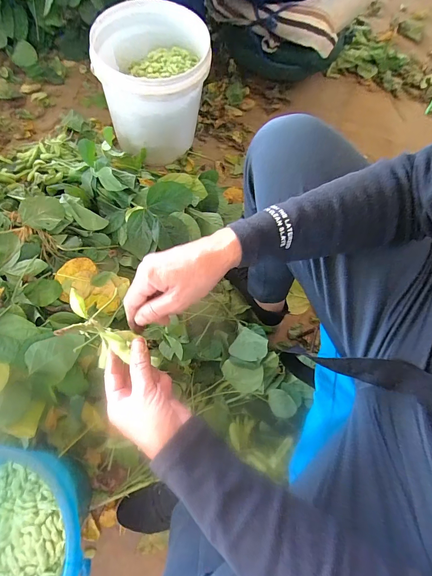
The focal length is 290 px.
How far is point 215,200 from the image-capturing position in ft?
2.548

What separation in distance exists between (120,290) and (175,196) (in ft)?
0.770

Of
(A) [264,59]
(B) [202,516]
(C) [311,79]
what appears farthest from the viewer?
(C) [311,79]

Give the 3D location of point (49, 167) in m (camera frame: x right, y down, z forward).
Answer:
(-0.409, -0.285, 0.676)

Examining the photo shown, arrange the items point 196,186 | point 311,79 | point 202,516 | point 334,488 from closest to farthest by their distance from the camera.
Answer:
point 202,516, point 334,488, point 196,186, point 311,79

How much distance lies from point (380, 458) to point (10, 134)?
1.144 m

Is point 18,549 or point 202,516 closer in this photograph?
point 202,516

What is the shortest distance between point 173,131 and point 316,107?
0.517 meters

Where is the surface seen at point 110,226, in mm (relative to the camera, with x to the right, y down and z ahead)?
(-241, -132, 632)

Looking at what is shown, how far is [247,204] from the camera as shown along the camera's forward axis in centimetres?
44.6

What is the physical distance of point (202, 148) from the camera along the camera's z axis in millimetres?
949

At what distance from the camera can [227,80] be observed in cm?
100.0

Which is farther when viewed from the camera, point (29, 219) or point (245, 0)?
point (245, 0)

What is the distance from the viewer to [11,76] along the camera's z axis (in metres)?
0.937

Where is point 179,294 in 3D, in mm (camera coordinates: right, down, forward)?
(-38, 8, 275)

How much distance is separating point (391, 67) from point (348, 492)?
4.301 feet

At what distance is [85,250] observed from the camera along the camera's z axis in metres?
0.593

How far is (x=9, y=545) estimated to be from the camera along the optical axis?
0.383 meters

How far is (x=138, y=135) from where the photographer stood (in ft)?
2.584

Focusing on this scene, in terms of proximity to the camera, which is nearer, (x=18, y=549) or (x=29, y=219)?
(x=18, y=549)

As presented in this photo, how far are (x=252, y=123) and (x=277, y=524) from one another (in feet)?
3.419

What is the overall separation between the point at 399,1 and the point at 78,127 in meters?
1.212

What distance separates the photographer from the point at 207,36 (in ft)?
2.561
